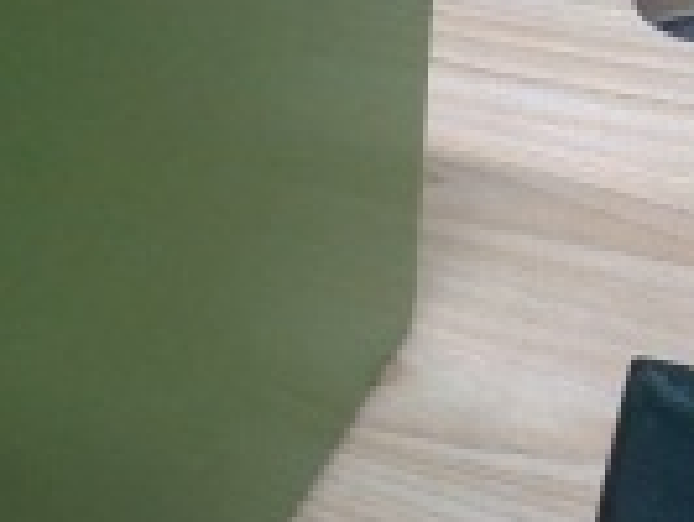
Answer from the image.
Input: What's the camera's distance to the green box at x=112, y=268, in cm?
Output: 12
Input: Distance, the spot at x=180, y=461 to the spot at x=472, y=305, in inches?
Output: 4
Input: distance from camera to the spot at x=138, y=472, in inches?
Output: 5
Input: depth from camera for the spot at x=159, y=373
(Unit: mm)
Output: 137
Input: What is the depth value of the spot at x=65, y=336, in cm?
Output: 11
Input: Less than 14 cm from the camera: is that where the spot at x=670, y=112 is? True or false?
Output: False
